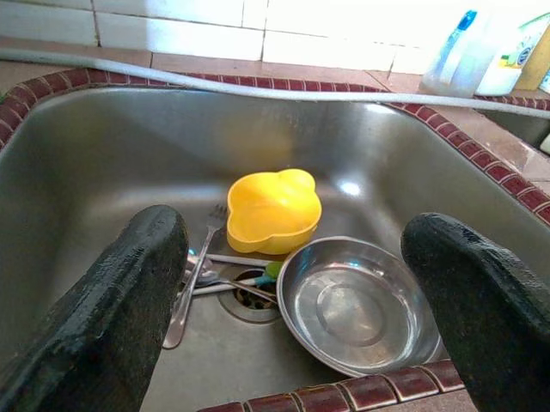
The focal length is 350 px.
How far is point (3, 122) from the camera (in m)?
0.251
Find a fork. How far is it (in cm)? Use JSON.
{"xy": [216, 218], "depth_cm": 42.0}
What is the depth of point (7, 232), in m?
0.229
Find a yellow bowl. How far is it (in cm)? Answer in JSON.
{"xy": [273, 206], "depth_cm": 42.2}
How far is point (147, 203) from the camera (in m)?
0.405
